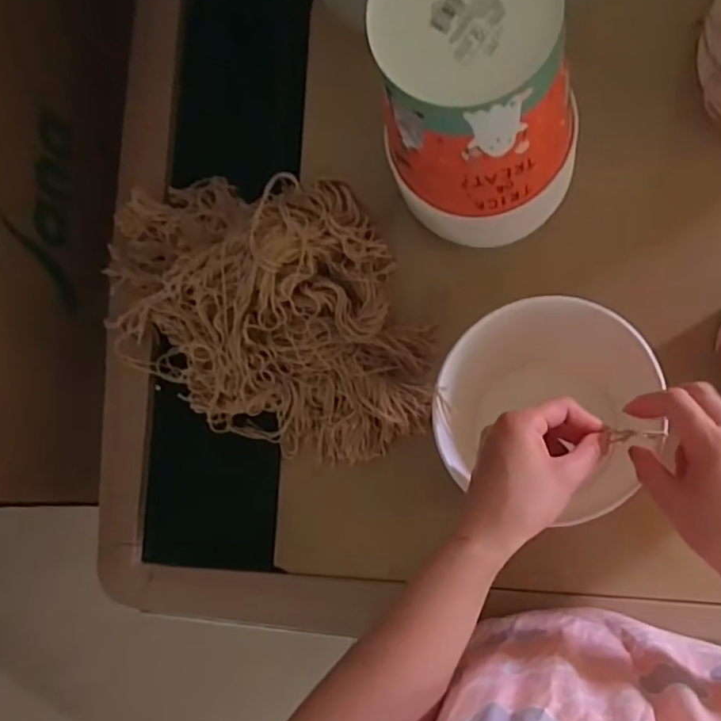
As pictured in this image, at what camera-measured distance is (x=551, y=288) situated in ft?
2.351

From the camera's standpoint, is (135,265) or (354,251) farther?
(135,265)

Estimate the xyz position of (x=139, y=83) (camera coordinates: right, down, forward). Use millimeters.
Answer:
(-211, -269, 728)

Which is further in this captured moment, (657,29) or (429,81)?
(657,29)

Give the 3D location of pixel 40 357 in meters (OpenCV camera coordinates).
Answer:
(-0.335, 0.006, 0.745)

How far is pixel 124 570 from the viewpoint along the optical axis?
62.3 cm

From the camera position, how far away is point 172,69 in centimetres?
73.1

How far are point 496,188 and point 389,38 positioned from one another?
12.9cm

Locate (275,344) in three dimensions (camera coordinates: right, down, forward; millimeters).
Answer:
(-70, -10, 578)

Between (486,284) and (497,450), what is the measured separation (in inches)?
11.07

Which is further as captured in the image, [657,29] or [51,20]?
[51,20]

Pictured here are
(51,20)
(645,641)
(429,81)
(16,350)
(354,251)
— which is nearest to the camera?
(645,641)

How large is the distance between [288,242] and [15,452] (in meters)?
0.408

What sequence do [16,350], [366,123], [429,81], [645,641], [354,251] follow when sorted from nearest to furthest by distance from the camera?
1. [645,641]
2. [429,81]
3. [354,251]
4. [366,123]
5. [16,350]

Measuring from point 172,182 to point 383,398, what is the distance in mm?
314

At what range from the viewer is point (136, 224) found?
665 mm

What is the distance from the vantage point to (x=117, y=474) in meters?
0.649

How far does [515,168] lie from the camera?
495 millimetres

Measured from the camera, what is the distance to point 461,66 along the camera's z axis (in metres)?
0.444

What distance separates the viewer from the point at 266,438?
62.8 cm

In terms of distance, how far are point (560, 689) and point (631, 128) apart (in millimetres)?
545

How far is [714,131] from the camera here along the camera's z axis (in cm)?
59.2

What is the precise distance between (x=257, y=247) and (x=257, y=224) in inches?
0.87
